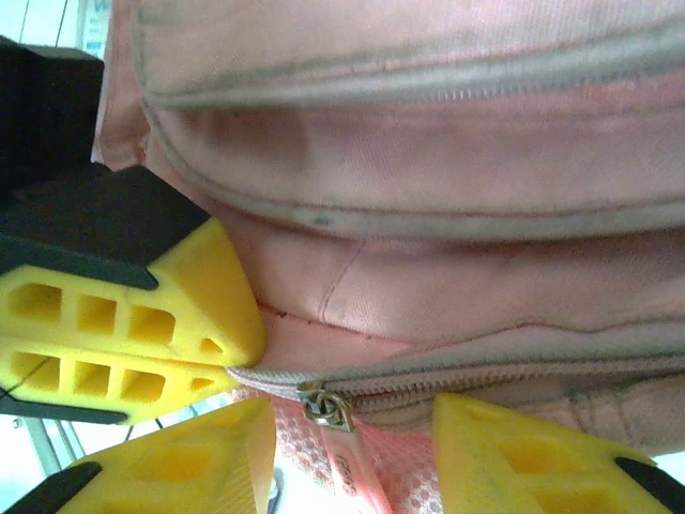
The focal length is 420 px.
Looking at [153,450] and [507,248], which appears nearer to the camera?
[153,450]

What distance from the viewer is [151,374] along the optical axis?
0.375 ft

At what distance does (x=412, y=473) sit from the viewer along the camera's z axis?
0.319 feet

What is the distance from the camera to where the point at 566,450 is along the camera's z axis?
2.60 inches

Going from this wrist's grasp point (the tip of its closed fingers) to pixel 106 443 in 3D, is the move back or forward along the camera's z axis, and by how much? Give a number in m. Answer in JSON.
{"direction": "forward", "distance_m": 0.215}

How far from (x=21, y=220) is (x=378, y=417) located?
8.8cm

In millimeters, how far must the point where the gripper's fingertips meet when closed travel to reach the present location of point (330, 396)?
7

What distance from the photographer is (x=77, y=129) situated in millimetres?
125

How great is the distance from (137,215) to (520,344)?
0.092 meters

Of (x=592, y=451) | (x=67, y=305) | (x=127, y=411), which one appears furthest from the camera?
(x=127, y=411)

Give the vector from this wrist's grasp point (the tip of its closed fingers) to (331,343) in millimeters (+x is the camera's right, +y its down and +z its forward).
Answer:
(-5, -13, 16)

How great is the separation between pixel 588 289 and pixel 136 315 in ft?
0.324

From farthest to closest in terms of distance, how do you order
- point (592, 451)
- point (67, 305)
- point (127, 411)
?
point (127, 411), point (67, 305), point (592, 451)

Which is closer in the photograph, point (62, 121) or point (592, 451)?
point (592, 451)

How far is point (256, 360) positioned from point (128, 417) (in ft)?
0.125

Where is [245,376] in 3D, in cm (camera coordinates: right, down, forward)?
(-2.5, 2.9, 10.8)

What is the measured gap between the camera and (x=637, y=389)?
80 mm

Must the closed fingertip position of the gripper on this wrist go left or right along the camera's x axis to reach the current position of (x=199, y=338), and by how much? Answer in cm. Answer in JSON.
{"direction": "left", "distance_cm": 3.7}

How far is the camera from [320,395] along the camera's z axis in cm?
9.9

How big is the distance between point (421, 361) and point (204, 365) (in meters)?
0.056

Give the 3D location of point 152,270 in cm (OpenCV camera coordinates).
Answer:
(-4.1, 0.2, 9.0)

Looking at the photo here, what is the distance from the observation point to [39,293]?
9.4 centimetres

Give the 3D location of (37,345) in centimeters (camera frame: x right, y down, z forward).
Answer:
(-7.0, 1.9, 9.6)

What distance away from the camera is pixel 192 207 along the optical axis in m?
0.116

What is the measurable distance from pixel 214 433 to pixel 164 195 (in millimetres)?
69

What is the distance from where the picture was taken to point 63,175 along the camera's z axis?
0.120 m
